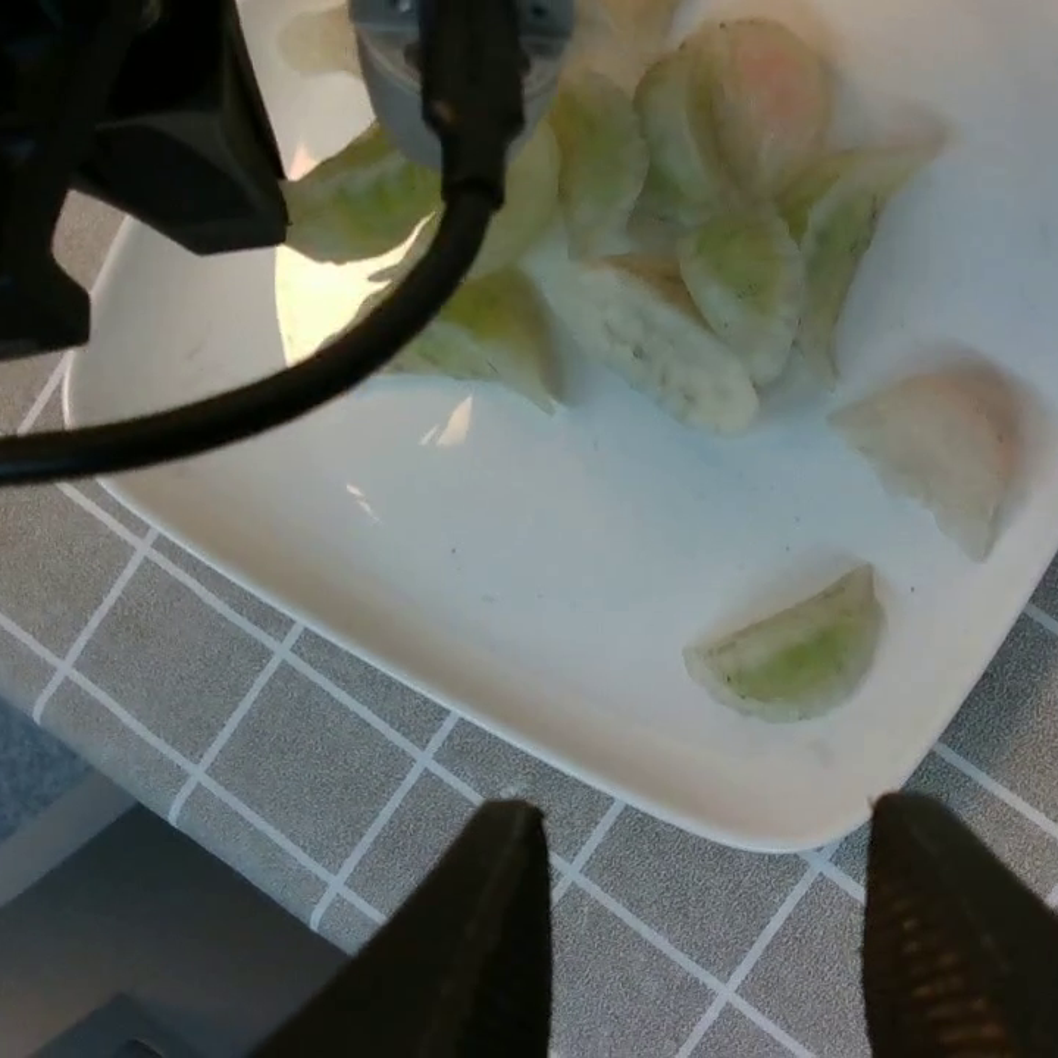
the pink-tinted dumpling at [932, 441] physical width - 3.9 cm
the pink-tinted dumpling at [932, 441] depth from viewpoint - 30.4 cm
